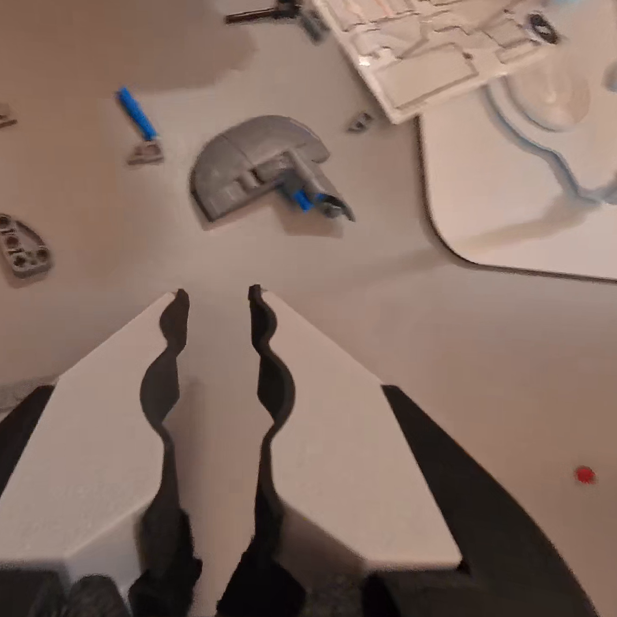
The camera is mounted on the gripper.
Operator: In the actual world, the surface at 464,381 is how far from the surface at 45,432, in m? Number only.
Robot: 0.207
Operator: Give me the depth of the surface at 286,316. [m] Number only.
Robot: 0.119
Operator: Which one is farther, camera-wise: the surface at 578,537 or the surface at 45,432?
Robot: surface at 578,537
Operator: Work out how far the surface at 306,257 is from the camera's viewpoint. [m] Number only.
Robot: 0.218
